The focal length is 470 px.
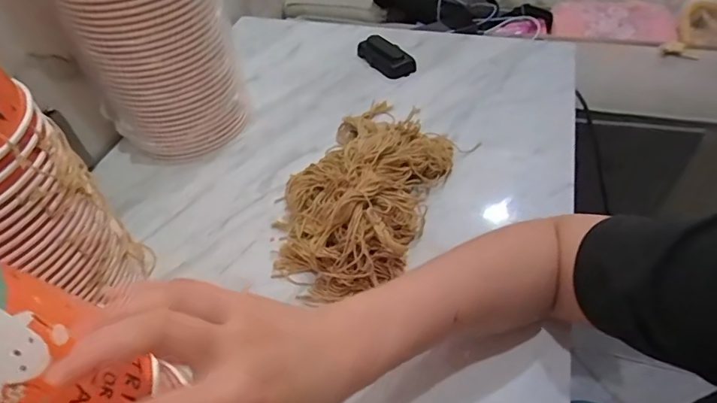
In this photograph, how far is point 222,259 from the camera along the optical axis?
50.5 centimetres

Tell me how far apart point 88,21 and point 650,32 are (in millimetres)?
1014

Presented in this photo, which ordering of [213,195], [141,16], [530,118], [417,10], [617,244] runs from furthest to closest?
[417,10], [530,118], [213,195], [141,16], [617,244]

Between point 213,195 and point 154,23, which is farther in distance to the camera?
point 213,195

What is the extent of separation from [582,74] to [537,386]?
0.572 m

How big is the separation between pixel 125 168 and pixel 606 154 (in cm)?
71.6

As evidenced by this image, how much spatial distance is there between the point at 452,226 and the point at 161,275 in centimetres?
32.0

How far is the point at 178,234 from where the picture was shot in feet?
1.757

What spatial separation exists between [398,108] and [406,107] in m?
0.015

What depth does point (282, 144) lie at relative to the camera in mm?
652

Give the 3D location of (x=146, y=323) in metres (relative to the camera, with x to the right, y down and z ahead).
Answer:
(-0.099, 0.057, 0.221)

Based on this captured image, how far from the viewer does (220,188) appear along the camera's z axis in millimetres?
584

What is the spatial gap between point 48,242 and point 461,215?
39.7 cm

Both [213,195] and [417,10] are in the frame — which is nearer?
[213,195]

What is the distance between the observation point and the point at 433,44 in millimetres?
766

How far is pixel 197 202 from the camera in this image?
1.862 ft

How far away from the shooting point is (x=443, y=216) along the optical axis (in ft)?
1.767

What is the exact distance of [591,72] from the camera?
2.585 feet

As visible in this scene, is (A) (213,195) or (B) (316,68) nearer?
(A) (213,195)

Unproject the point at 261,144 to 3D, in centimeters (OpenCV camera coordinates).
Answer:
(-13.2, -7.8, 65.0)

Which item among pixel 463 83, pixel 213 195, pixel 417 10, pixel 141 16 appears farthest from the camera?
pixel 417 10

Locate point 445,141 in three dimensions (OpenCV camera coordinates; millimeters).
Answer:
(105, -73, 576)

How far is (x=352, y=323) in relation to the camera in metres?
0.292
